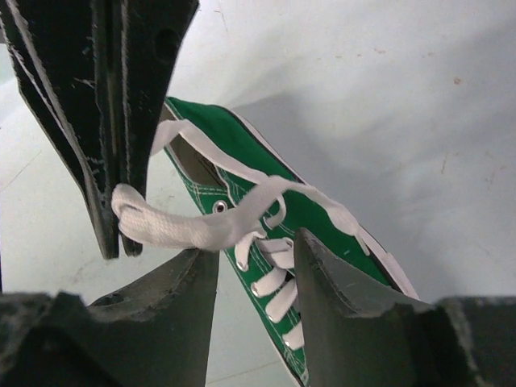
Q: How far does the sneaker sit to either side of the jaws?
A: 0.1 cm right
